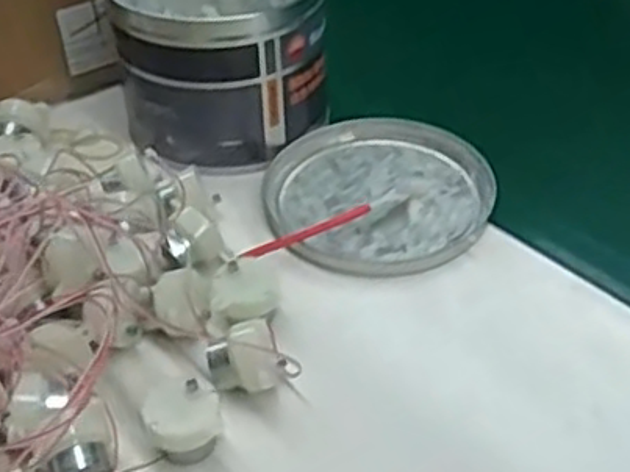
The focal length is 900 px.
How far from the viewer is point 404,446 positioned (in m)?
0.390

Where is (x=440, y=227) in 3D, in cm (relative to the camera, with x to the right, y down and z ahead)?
(7.0, -0.5, 49.6)

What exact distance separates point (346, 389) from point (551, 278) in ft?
0.406

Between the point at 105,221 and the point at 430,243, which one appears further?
the point at 430,243

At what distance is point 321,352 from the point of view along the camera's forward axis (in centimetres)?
43.2

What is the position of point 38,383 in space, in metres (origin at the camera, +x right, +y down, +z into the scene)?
(-0.117, 0.063, 0.385)

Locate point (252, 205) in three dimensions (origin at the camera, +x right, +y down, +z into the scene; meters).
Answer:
(-0.036, -0.017, 0.514)

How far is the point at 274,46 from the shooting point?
496 mm

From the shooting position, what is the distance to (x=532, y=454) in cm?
38.4

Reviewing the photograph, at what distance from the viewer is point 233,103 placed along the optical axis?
514 mm

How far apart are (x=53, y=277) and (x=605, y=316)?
264mm

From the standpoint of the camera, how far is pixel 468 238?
47.9cm

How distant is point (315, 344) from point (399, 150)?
6.43 inches

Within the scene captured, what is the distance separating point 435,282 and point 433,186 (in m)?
0.080

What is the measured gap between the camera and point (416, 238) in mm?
490

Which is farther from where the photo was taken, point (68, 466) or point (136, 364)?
point (136, 364)

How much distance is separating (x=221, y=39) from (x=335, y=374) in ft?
0.631

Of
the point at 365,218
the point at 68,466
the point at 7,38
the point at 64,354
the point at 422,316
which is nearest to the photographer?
the point at 68,466

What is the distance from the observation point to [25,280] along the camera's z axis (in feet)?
1.351

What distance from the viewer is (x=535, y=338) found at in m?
0.429

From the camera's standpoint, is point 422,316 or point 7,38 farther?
point 7,38

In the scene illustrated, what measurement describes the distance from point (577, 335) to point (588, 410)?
42mm

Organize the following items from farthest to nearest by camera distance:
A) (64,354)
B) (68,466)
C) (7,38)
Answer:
(7,38) > (64,354) > (68,466)
